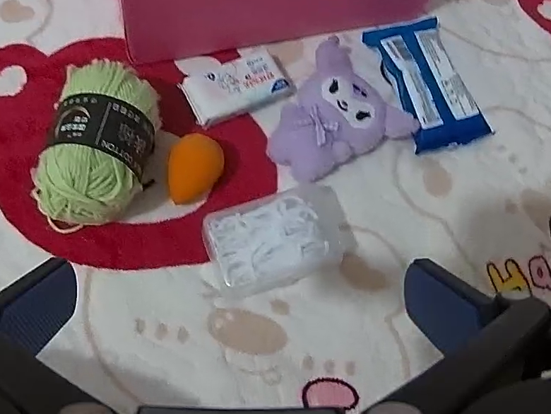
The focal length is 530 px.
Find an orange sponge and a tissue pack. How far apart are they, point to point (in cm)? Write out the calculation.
Orange sponge: pixel (193, 170), depth ≈ 38.3 cm
Tissue pack: pixel (239, 83), depth ≈ 43.3 cm
Gap across the image ≈ 7.6 cm
Depth gap = 43.3 − 38.3 = 5.0 cm
Distance = √(gap across the image² + depth gap²) = √(7.6² + 5.0²) = 9.1 cm
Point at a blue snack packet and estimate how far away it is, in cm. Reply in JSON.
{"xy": [431, 93], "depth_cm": 43.8}
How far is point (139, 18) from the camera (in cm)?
39.2
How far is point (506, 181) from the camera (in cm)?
42.0
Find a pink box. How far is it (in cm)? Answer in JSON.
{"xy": [287, 5], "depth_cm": 42.6}
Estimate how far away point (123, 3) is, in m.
0.373
